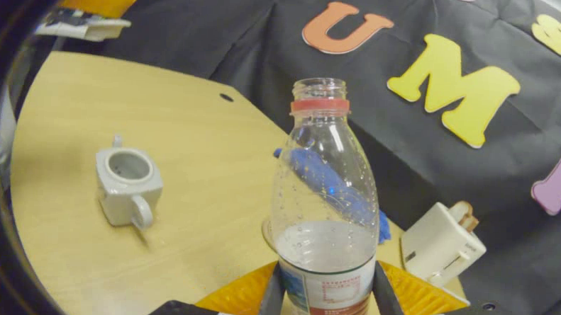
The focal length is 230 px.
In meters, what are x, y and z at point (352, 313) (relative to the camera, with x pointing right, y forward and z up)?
(0.038, 0.105, -0.111)

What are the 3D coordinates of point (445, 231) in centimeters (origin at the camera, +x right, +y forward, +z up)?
(31.4, 33.6, -16.8)

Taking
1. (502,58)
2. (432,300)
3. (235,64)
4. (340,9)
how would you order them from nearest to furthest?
(432,300)
(502,58)
(340,9)
(235,64)

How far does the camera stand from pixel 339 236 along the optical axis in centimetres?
10.1

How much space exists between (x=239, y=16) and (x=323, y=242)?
3.558 ft

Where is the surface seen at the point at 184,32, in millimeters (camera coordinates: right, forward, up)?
(-451, 781, 596)

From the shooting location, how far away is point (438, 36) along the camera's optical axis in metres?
0.535

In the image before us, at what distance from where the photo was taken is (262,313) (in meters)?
0.079

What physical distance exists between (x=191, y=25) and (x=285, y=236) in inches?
40.81

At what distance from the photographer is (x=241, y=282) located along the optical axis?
11.1 cm

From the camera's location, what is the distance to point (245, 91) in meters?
0.978

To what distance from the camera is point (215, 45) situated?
90.4cm

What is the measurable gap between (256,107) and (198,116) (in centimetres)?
38.0

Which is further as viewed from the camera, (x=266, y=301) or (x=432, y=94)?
(x=432, y=94)

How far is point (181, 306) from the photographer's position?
0.241ft

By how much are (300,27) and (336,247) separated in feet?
3.362

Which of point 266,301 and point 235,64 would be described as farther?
point 235,64

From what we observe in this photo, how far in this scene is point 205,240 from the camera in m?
0.245

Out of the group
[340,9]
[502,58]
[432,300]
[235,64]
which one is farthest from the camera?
[235,64]

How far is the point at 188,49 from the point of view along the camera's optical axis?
2.731 ft

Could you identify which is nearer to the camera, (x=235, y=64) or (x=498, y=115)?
(x=498, y=115)

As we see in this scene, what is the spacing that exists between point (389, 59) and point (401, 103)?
0.632 ft

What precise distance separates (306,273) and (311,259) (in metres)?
0.011
